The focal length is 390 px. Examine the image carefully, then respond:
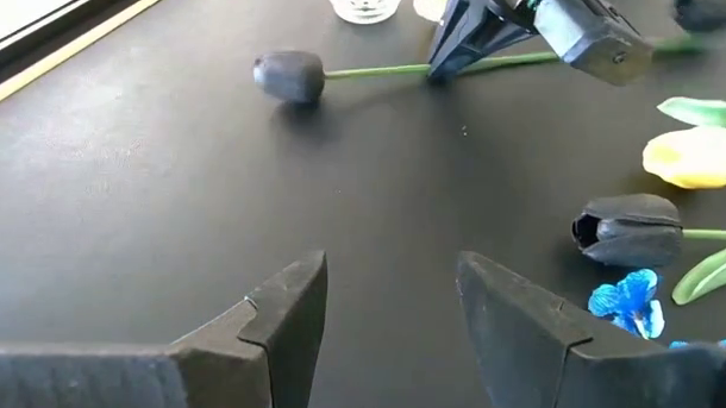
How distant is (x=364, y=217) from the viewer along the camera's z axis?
0.205m

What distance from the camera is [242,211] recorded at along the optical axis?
0.688ft

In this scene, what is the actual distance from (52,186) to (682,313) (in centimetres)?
33.5

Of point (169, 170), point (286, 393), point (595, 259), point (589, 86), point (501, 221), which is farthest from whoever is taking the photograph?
point (589, 86)

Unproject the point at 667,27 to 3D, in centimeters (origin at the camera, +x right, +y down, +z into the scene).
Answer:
(23.6, -13.7, 29.7)

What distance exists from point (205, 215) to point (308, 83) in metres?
0.105

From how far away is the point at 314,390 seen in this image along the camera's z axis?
0.157 metres

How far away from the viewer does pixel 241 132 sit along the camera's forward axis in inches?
9.62

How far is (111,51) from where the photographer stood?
0.303 meters

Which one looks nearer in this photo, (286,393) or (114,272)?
(286,393)

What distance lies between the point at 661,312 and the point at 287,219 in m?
0.178

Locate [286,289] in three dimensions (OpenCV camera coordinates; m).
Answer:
(-0.016, 0.017, 0.079)

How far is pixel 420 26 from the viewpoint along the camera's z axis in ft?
1.006

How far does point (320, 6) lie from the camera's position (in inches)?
12.99

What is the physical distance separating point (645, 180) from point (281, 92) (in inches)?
8.76

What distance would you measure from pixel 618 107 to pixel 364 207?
181 mm

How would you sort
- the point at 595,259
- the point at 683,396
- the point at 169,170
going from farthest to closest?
the point at 169,170 → the point at 595,259 → the point at 683,396

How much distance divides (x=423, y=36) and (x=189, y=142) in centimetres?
18.9

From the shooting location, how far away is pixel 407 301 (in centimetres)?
17.7

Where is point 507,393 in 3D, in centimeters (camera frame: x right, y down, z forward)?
(2.9, 3.9, 7.8)

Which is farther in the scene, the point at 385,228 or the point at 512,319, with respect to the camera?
the point at 385,228

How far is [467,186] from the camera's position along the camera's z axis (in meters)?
0.215
